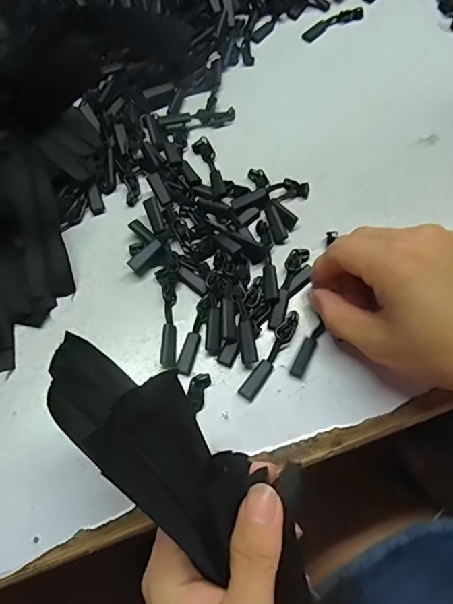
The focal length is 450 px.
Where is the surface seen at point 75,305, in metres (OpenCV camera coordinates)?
(-0.091, 0.002, 0.274)

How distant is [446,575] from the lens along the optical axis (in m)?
0.34

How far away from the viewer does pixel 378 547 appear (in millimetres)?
360

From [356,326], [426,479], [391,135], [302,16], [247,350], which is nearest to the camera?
[356,326]

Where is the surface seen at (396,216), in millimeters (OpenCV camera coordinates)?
(111, -56, 297)

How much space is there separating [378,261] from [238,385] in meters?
0.10

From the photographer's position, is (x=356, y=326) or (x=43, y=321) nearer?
(x=356, y=326)

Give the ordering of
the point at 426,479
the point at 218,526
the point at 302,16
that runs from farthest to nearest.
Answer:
the point at 426,479, the point at 302,16, the point at 218,526

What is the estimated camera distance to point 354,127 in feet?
1.10

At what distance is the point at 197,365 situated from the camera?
0.848 feet

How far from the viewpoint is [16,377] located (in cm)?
25.7

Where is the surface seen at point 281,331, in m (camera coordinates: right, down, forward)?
(0.032, 0.017, 0.261)

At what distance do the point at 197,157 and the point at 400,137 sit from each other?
0.487 feet

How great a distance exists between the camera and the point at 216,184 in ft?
0.99

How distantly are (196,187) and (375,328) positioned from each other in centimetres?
15.2

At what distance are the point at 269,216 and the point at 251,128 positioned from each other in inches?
3.25

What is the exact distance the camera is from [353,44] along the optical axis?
372 mm

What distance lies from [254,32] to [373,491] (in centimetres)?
49.8

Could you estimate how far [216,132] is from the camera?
331 mm

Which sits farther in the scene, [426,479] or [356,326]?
[426,479]

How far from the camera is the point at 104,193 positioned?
30.5 cm

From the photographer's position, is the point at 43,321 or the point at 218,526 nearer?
the point at 218,526

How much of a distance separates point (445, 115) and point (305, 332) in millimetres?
208
